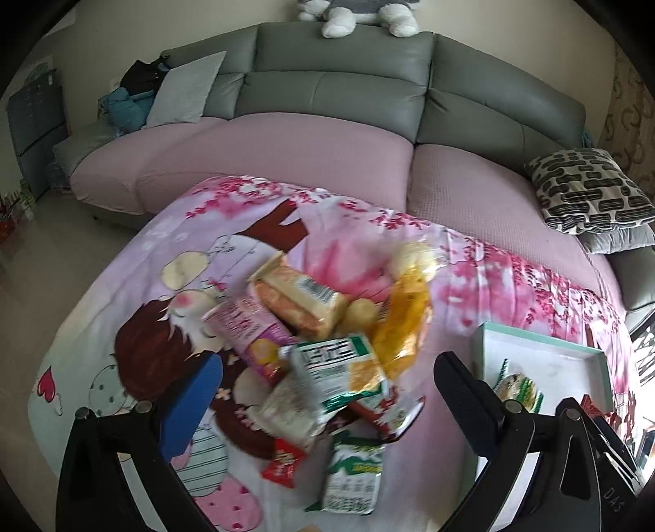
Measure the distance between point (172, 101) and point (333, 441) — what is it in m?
1.365

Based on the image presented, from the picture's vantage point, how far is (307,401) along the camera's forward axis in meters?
0.163

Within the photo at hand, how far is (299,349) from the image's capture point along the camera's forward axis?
0.601 feet

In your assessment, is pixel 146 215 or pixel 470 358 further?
pixel 146 215

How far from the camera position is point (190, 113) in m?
0.805

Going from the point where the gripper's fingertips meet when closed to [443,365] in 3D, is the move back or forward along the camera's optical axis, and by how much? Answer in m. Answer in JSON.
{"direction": "back", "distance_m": 0.035}

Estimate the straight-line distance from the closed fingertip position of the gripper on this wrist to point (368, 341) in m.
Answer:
0.088

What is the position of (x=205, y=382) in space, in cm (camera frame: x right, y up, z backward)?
(-4.8, -4.0, -8.6)

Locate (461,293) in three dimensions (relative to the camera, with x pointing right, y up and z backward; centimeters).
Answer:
(17.6, -1.5, -29.5)

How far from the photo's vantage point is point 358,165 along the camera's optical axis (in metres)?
0.524

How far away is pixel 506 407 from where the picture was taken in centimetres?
6.2

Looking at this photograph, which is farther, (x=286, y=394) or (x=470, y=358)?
(x=470, y=358)

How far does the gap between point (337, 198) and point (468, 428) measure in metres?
0.390

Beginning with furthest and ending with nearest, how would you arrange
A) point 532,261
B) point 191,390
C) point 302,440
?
point 532,261
point 302,440
point 191,390

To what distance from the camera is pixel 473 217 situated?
430 millimetres

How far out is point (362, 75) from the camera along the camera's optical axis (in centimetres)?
71.6

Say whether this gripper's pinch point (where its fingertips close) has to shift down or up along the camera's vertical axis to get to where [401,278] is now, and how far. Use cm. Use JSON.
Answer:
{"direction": "up", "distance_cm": 3.8}

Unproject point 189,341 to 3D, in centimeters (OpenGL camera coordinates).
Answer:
(-14.2, -6.2, -22.9)

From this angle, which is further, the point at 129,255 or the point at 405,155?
the point at 405,155

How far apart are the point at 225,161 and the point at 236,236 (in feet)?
1.078

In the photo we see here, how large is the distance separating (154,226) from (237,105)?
2.939ft

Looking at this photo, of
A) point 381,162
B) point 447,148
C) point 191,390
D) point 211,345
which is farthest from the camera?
point 447,148

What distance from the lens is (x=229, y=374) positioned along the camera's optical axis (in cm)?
21.6

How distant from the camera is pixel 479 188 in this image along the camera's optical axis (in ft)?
1.637

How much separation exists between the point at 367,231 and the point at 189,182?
461mm

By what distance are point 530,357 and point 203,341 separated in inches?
15.32

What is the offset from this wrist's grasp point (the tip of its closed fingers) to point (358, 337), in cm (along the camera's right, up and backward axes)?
(2.7, -1.1, -7.3)
